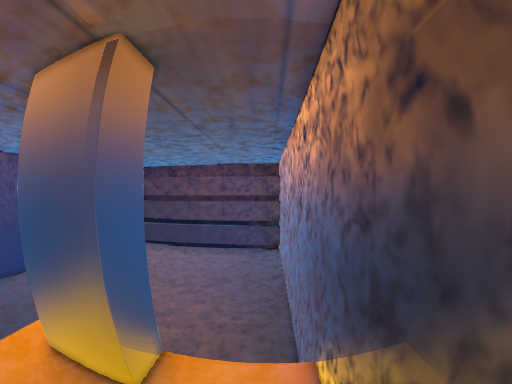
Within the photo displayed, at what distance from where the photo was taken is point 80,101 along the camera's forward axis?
7.24 inches

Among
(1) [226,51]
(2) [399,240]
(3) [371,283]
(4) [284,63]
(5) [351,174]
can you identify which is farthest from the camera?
(4) [284,63]

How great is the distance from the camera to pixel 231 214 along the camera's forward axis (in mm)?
1485

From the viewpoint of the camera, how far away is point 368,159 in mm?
153

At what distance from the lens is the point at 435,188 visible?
78mm

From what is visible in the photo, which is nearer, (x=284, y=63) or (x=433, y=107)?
(x=433, y=107)

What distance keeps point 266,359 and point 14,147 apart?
1218 mm

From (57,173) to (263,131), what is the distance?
0.60 metres

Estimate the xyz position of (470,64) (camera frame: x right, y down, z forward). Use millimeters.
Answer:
(80, -48, 44)

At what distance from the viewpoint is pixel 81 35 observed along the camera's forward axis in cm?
16.1

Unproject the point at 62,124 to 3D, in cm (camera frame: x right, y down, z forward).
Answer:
(-23.3, -8.1, 18.6)

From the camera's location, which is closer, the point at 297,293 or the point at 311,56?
the point at 311,56

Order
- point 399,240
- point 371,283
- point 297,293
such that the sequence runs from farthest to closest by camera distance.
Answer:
point 297,293
point 371,283
point 399,240

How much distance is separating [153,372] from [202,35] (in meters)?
0.47

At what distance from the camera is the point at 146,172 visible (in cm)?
157.2

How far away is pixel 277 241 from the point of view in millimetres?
1468

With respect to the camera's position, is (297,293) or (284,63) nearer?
(284,63)

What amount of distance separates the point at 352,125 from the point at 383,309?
0.504 ft

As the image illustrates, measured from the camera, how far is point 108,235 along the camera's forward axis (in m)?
0.20

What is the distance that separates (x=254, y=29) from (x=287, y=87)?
173 millimetres

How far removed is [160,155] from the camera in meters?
1.09

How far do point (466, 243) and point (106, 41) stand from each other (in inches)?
14.07

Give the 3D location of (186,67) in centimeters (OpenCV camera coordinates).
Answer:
(-10.8, -19.3, 29.4)
